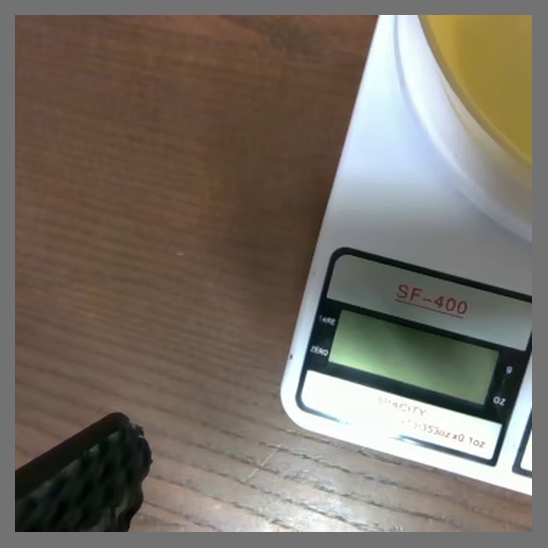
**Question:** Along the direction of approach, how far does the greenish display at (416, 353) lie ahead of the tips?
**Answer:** 5.2cm

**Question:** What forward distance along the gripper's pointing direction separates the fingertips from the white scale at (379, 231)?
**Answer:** 6.8cm

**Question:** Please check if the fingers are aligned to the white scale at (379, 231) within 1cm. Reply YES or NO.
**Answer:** NO

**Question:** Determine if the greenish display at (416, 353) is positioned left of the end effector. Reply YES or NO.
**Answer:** NO

